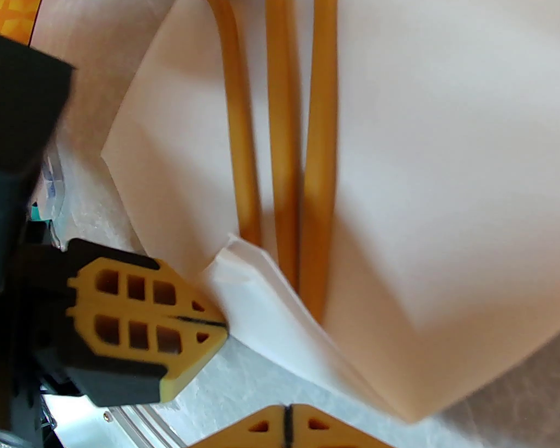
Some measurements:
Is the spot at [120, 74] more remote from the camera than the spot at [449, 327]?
yes
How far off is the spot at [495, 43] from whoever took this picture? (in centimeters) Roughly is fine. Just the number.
7
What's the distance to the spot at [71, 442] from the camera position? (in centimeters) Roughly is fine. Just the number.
48
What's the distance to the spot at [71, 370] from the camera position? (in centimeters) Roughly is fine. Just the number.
9
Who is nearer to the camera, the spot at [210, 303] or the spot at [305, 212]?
spot at [305, 212]
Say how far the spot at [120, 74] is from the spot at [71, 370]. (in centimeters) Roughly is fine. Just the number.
17
